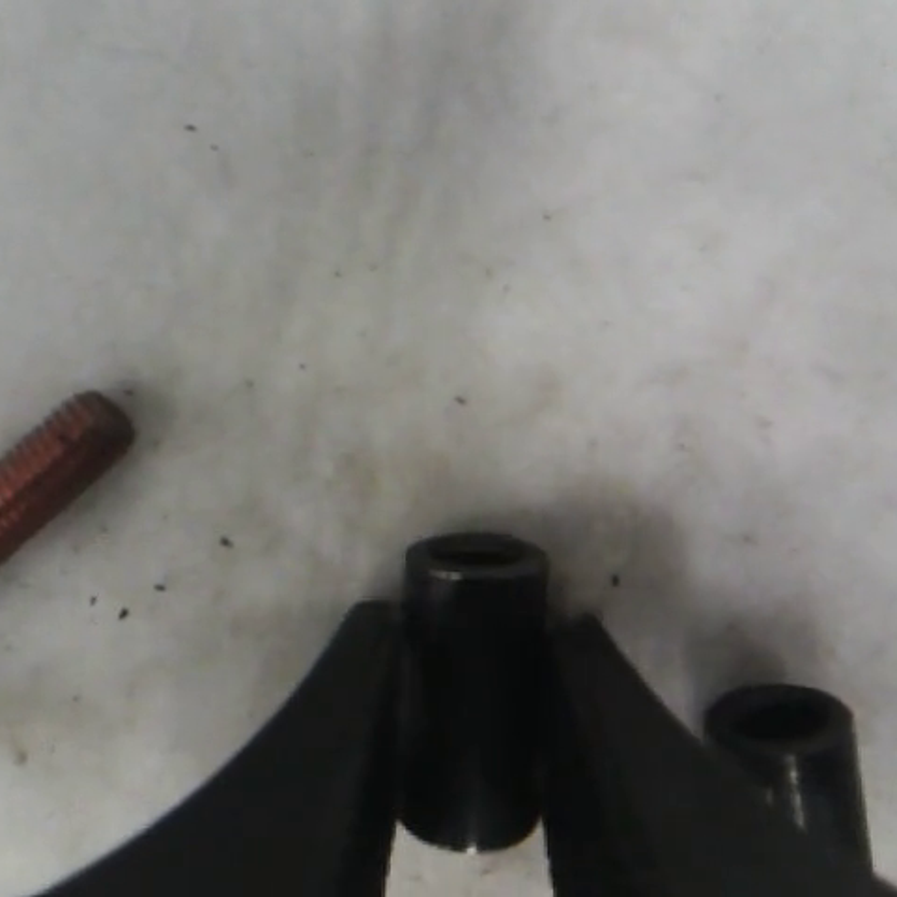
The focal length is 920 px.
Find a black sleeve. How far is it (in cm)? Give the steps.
Position in the image: (475, 720)
Edges: (474, 533), (474, 851)
Apparent size = 851 - 533 = 318 px
Physical size: about 3.6 cm
Depth = focal length * physical size / apparent size = 920 * 3.6 / 318 = 10.4 cm
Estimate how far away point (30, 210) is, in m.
0.11
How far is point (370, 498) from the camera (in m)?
0.12
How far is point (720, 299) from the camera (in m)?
0.12
